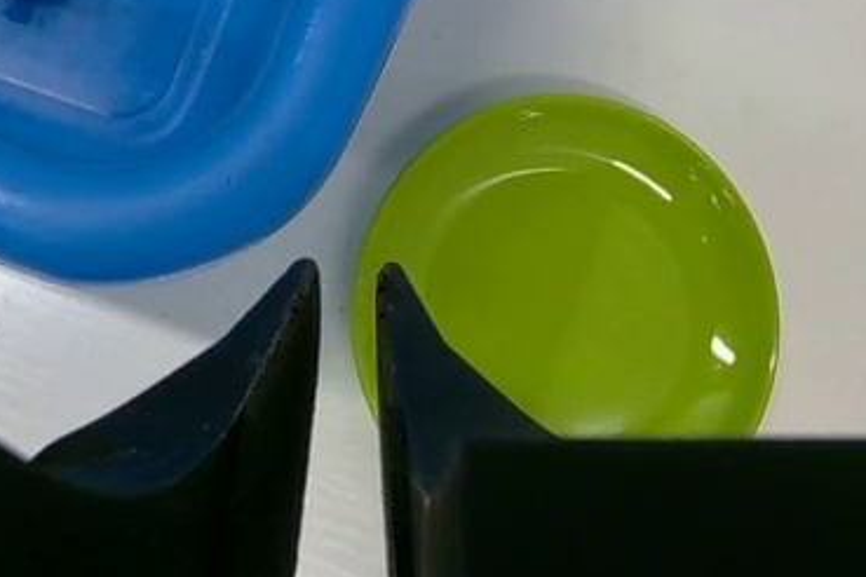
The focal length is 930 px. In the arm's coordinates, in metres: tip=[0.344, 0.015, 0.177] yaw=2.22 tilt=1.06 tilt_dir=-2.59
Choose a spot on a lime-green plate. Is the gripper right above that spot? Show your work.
Lime-green plate: pixel (578, 247)
Where the gripper would land: (283, 309)
Error right in the image ≈ 0.103 m
Error up in the image ≈ 0.023 m
Image right, in the arm's axes = (cos(yaw), sin(yaw)) = (cos(2.22), sin(2.22)) = (-0.605, 0.797)
Image up, in the arm's axes = (-sin(yaw), cos(yaw)) = (-0.797, -0.605)
Move = error right × image right + error up × image up = 0.103 × (-0.605, 0.797) + 0.023 × (-0.797, -0.605) = (-0.081, 0.068) m
Goal = tip + move = (0.344, 0.015) + (-0.081, 0.068) = (0.263, 0.083) m
Length of the move = √((-0.081)² + 0.068²) = 0.106 m
Lined up (within 0.02 m)? 0.106 ≥ 0.02, so no
